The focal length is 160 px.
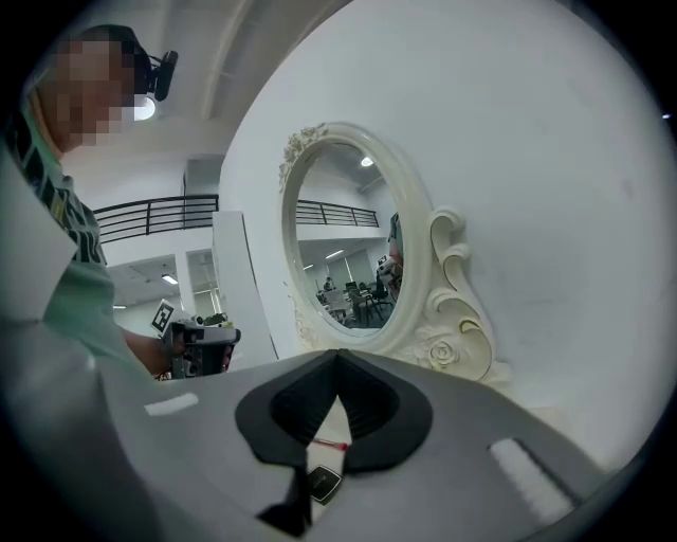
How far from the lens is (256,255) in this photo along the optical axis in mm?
1045

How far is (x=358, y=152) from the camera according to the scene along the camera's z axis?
325mm

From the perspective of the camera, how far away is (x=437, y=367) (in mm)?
257

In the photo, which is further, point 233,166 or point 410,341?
point 233,166

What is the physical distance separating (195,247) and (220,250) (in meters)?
2.50

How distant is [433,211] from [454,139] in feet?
0.44

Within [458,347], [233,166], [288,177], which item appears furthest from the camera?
[233,166]

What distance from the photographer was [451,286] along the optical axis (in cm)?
23.0

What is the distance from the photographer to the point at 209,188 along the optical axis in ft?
9.91

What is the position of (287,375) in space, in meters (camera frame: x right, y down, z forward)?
(-0.027, 0.054, 0.072)

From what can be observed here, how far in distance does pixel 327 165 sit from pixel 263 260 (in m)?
0.69

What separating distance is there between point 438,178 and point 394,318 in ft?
0.90

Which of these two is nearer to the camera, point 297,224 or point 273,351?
point 297,224

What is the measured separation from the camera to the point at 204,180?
9.696 feet

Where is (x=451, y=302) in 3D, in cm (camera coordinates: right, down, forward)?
(18.2, 5.1, 23.0)

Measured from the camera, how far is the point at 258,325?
3.708 feet

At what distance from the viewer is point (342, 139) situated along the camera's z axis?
1.029 ft
